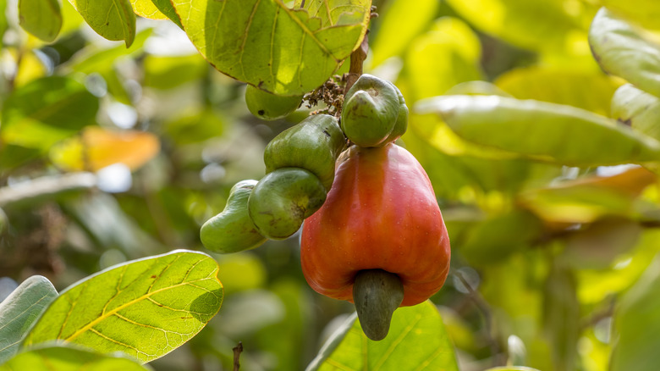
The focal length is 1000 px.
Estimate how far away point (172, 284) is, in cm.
42.1
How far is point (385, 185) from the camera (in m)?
0.419
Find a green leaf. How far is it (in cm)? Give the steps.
Pixel: (136, 307)
Endpoints: (26, 337), (221, 285)
Size in the image = sqrt((221 - 26)^2 + (337 - 285)^2) = 202 px
Physical size: about 8.5 cm
Distance = focal length * physical size / size in the image = 1000 * 8.5 / 202 = 42.1 cm
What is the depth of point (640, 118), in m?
0.523
